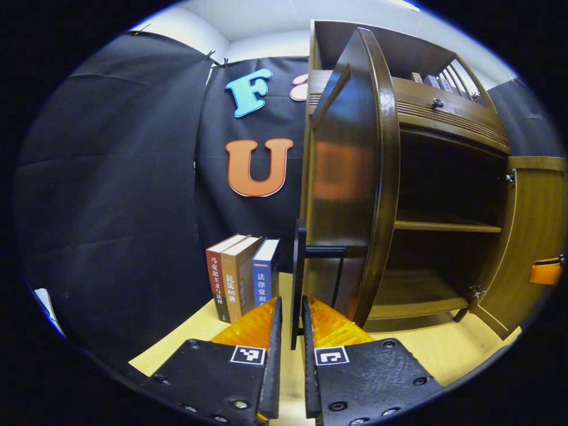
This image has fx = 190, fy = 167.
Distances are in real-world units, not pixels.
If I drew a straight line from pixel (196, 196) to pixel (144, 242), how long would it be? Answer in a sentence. Pixel (144, 242) lies at a distance from pixel (196, 196) of about 37.6 centimetres.
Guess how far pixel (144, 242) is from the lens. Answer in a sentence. Pixel (144, 242) sits 60.3 centimetres from the camera.
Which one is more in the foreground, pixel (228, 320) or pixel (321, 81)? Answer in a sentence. Measured from the camera, the closer of pixel (228, 320) and pixel (321, 81) is pixel (321, 81).
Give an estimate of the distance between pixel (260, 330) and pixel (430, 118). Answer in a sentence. From pixel (260, 330) to pixel (430, 118) it is 45.9 centimetres.
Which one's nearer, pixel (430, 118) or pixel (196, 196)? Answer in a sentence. Weighing pixel (430, 118) against pixel (196, 196) for camera distance, the nearer is pixel (430, 118).
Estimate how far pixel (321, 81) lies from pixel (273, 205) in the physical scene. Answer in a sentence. Measured in 3D, the distance from pixel (273, 205) to pixel (321, 81) is 64.0 centimetres.
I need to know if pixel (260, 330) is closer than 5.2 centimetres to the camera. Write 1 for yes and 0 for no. 0
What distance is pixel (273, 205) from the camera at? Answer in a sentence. The depth of pixel (273, 205) is 86.5 centimetres.
